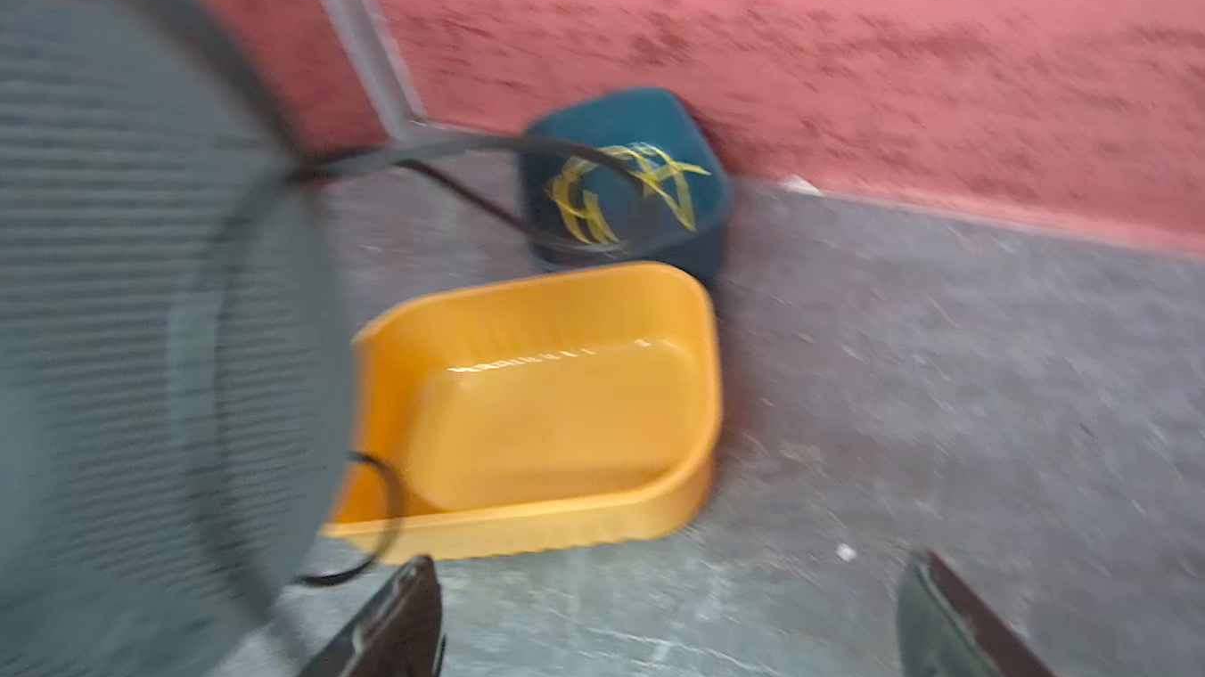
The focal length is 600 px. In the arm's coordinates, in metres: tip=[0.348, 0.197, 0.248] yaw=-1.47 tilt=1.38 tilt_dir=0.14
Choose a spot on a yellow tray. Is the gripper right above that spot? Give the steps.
Yellow tray: pixel (542, 407)
Spot straight below the gripper: below the picture
Gap right in the picture ≈ -0.123 m
Gap up in the picture ≈ 0.227 m
Picture right, in the arm's axes = (cos(yaw), sin(yaw)) = (cos(-1.47), sin(-1.47)) = (0.101, -0.995)
Picture up, in the arm's axes = (-sin(yaw), cos(yaw)) = (0.995, 0.101)
Move = gap right * picture right + gap up * picture up = -0.123 * (0.101, -0.995) + 0.227 * (0.995, 0.101) = (0.213, 0.145) m
Goal = tip + move = (0.348, 0.197) + (0.213, 0.145) = (0.561, 0.342) m
Distance to move = sqrt(0.213^2 + 0.145^2) = 0.258 m
Lined up (within 0.02 m)? 0.258 >= 0.02, so no
